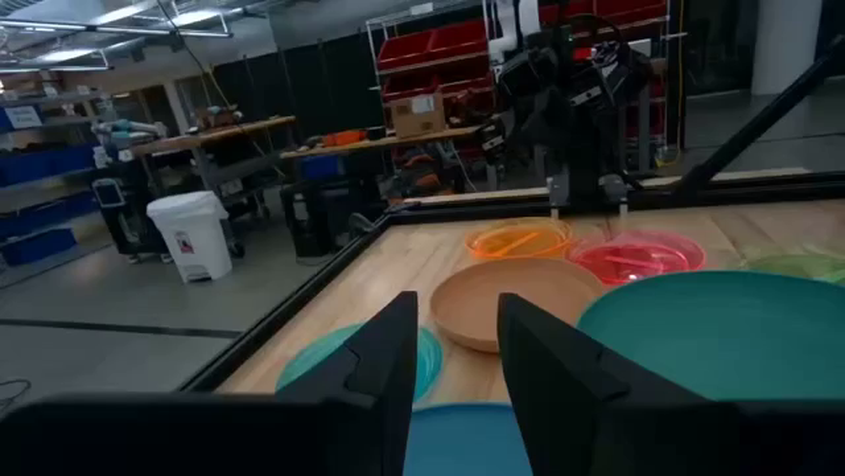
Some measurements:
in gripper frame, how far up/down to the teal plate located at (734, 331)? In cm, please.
14.4 cm down
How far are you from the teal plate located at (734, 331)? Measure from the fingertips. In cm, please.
37.3 cm
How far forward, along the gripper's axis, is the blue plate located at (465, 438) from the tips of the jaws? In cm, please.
14.7 cm
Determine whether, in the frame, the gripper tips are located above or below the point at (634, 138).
below
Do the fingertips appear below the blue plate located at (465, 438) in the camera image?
no
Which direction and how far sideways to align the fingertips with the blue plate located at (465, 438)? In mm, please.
18 mm right
